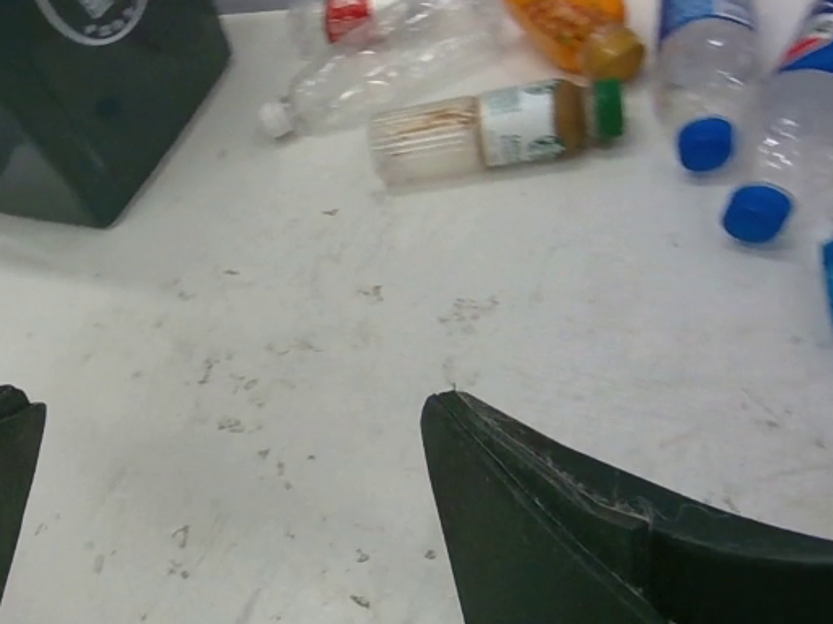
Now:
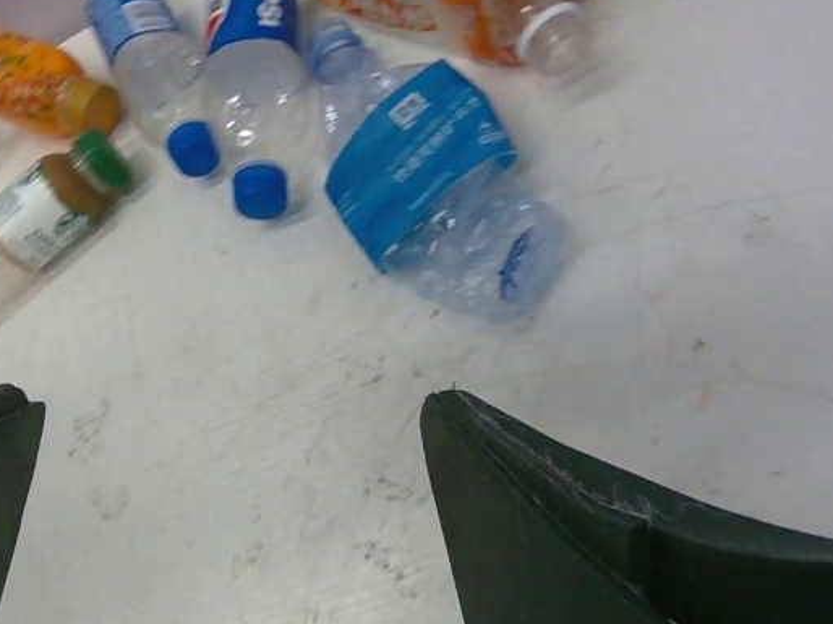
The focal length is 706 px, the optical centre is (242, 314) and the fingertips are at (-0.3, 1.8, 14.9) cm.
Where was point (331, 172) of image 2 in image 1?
out of view
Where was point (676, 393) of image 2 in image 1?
out of view
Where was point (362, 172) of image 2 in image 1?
out of view
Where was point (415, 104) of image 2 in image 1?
out of view
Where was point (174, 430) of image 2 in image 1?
[547, 355]
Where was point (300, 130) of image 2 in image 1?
[830, 181]
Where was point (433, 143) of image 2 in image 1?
out of view
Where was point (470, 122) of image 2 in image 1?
out of view
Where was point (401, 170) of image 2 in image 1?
out of view
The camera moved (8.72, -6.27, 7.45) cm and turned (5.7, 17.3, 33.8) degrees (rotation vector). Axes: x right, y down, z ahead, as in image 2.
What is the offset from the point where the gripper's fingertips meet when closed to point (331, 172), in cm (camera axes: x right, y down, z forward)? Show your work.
In image 1: out of view, so can't triangulate
Estimated depth ~ 36.1 cm
Right of the camera = (x - centre x) * depth / focal length = (331 - 242) * 36.1 / 706 = 4.6 cm
Down from the camera = (y - centre y) * depth / focal length = (172 - 314) * 36.1 / 706 = -7.3 cm
Offset = (right, down, depth) - fingertips = (4.6, -7.3, 36.1) - (-0.3, 1.8, 14.9) = (4.9, -9.1, 21.2) cm
Between the fingers? no
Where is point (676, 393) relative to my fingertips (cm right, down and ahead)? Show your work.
In image 1: out of view, so can't triangulate
Estimated depth ~ 27.0 cm
Right of the camera ~ 16.8 cm
Down from the camera ~ 3.0 cm
Offset = (right, down, depth) - fingertips = (16.8, 3.0, 27.0) - (-0.3, 1.8, 14.9) = (17.1, 1.2, 12.1) cm
Between the fingers? no
